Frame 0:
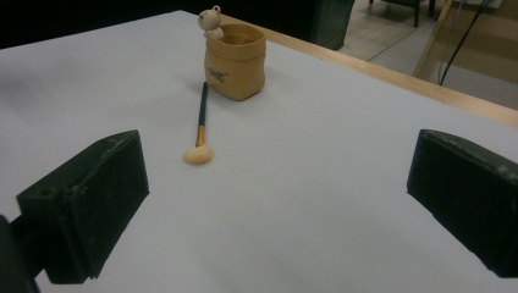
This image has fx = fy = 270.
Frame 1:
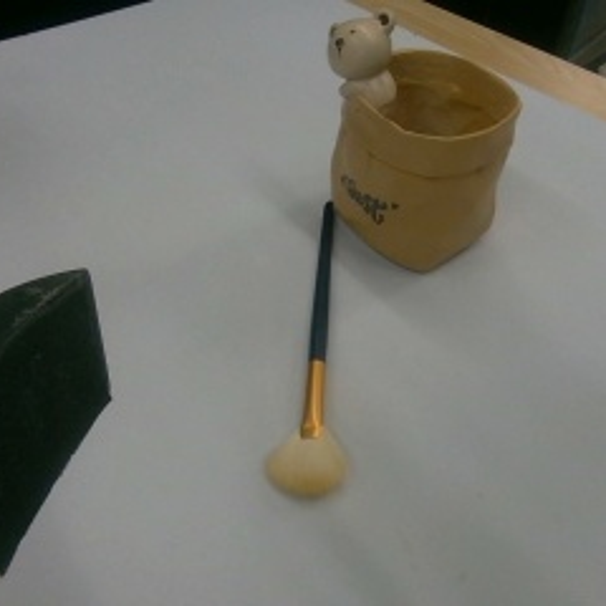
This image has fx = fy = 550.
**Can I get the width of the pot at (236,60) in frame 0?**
7.5 cm

